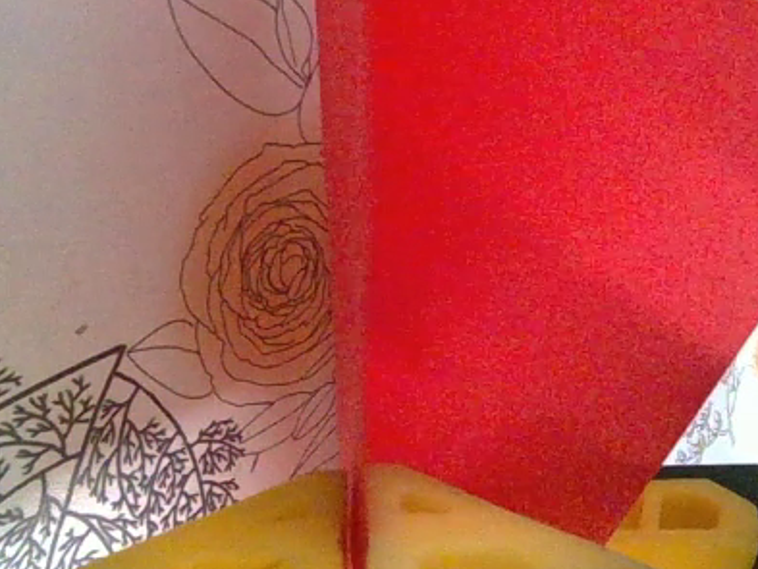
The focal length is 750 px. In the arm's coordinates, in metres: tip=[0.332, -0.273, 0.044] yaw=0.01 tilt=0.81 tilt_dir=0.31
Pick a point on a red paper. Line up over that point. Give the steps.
Red paper: at (548, 209)
Spot straight below the gripper: (228, 430)
Gap right in the picture ≈ 0.034 m
Gap up in the picture ≈ 0.033 m
Picture right, in the arm's axes = (cos(yaw), sin(yaw)) = (cos(0.01), sin(0.01)) = (1.000, 0.010)
Picture up, in the arm's axes = (-sin(yaw), cos(yaw)) = (-0.010, 1.000)
Move = gap right × picture right + gap up × picture up = 0.034 × (1.000, 0.010) + 0.033 × (-0.010, 1.000) = (0.034, 0.033) m
Goal = tip + move = (0.332, -0.273) + (0.034, 0.033) = (0.366, -0.240) m
Length of the move = √(0.034² + 0.033²) = 0.047 m
Lined up already (within 0.02 m)? 0.047 ≥ 0.02, so no
